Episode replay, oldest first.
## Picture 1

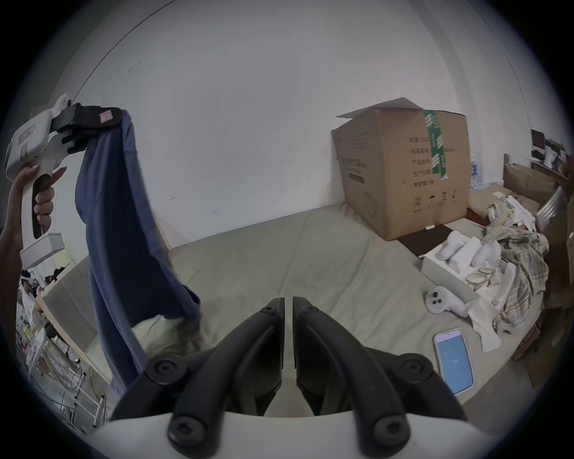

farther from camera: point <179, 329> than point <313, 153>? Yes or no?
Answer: No
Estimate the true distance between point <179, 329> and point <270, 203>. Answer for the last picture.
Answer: 941 millimetres
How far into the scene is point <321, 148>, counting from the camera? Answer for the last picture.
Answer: 1022 millimetres
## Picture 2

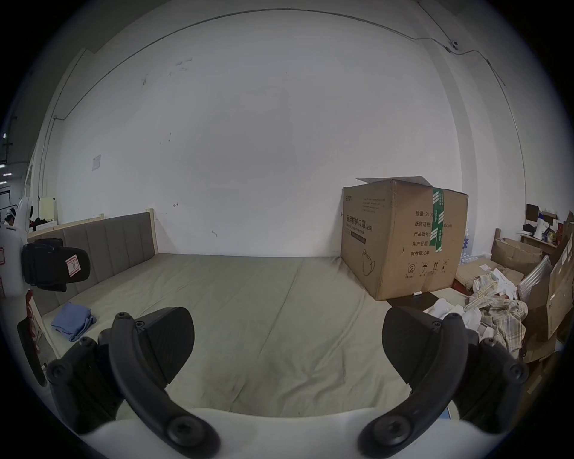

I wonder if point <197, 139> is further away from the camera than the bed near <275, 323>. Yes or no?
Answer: Yes
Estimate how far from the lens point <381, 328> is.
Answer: 451 millimetres
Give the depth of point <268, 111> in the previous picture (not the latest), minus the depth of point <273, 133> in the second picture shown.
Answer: -147 millimetres
